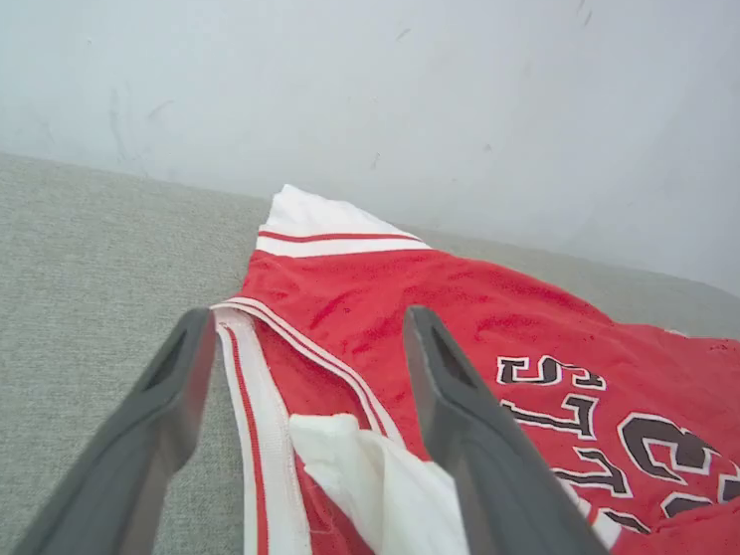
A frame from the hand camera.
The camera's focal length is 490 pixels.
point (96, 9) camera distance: 35.8 cm
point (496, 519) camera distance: 6.5 cm
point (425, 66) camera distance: 47.5 cm
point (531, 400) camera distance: 27.3 cm
